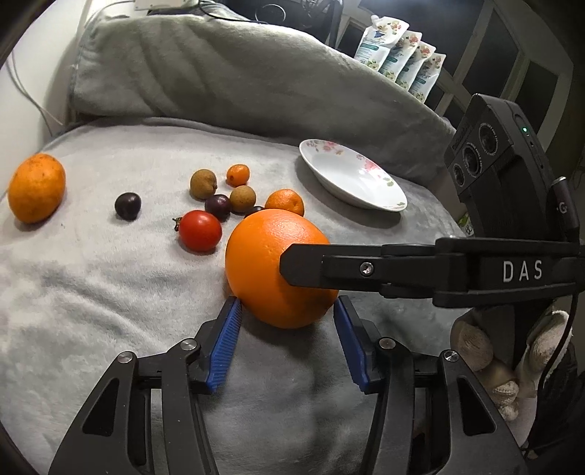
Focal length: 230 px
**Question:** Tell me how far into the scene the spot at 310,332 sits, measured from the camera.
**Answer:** around 14.2 cm

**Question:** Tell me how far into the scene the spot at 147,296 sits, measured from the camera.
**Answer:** around 12.0 cm

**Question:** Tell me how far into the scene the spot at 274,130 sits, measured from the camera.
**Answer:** around 34.6 cm

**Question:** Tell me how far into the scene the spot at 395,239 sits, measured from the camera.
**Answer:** around 26.8 cm

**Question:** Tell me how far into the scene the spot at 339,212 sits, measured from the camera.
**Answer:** around 26.6 cm

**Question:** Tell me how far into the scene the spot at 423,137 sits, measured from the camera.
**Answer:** around 40.1 cm

